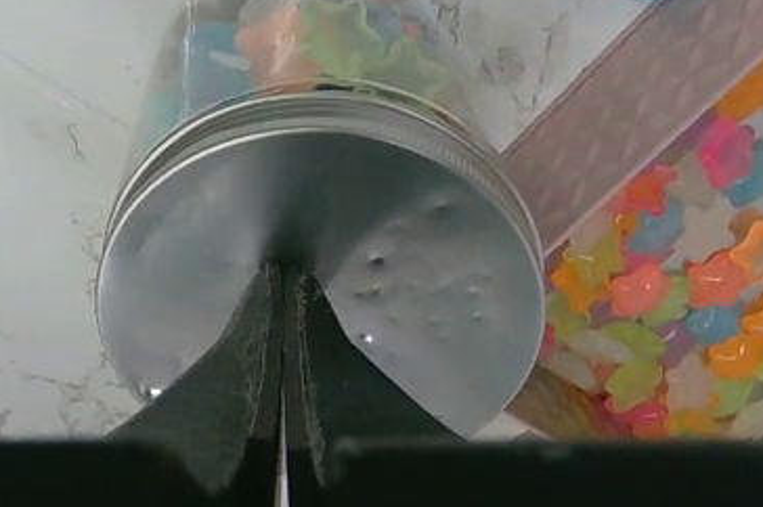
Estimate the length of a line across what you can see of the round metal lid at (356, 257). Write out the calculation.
Actual size ≈ 8.0 cm
Opposite edges: (110, 228), (539, 279)
Apparent size = √((539 - 110)² + (279 - 228)²) = 432 px
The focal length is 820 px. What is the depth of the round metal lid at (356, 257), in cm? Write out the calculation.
Distance = focal length · actual size / apparent size = 820 · 8.0 / 432 = 15.2 cm
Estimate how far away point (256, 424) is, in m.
0.08
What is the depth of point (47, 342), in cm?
28.7
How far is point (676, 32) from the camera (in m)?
0.22
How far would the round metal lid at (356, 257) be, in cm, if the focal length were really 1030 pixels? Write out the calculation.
Distance = focal length · actual size / apparent size = 1030 · 8.0 / 432 = 19.1 cm
